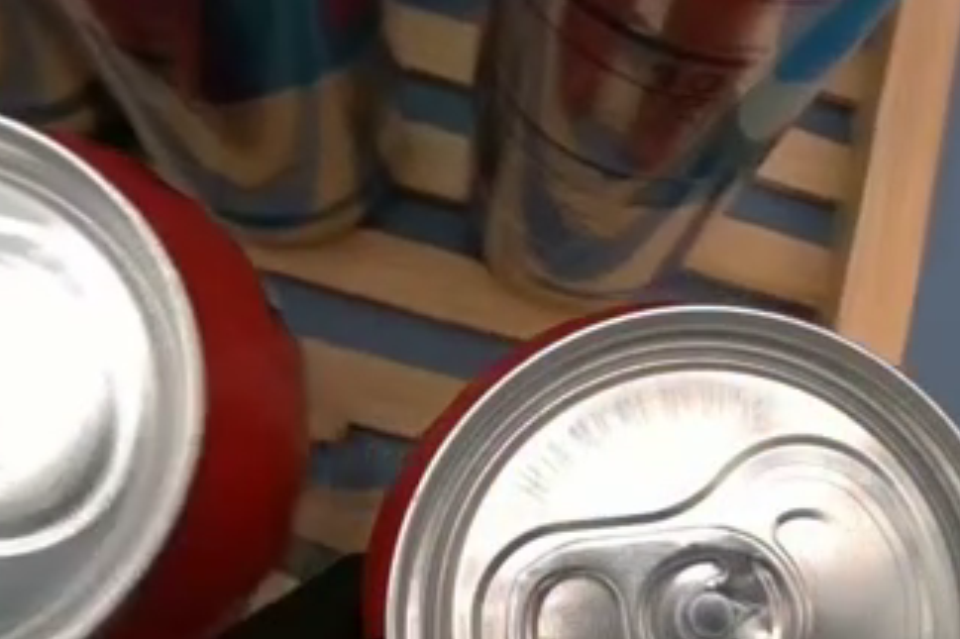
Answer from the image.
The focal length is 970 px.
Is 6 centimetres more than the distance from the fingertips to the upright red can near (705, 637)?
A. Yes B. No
A.
